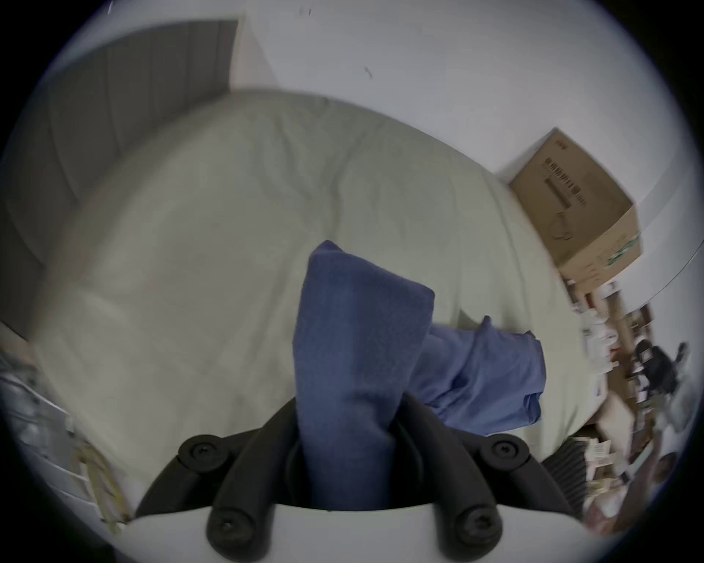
For this image, determine the depth of point (177, 268). A rough figure will do.
Answer: ~14 centimeters.
Which one is deeper in the image, point (202, 142) or point (186, 399)?
Answer: Point (202, 142).
How much distance separates the camera from point (183, 185)? A rough figure will do.
Answer: ~18 centimeters.
How far into the scene is point (252, 140), counting from the camera? A rough figure will do.
Answer: ~25 centimeters.
What depth would a depth sensor at the camera report for point (272, 162)? A rough figure will do.
Answer: ~23 centimeters.
What distance is there between point (183, 185) and point (202, 142)? A rough figure will do.
Answer: ~14 centimeters.
